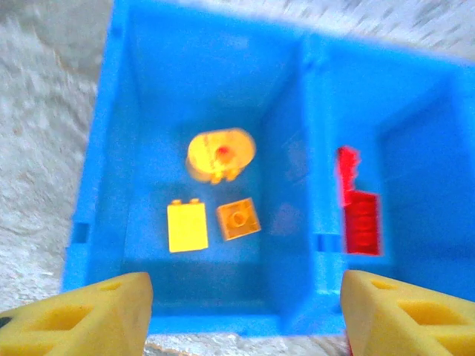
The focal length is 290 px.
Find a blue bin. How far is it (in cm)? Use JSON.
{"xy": [187, 72], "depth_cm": 26.4}
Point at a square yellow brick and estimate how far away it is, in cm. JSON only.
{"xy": [187, 218], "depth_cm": 24.6}
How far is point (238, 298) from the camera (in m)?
0.268
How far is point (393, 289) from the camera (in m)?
0.074
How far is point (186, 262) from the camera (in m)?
0.268
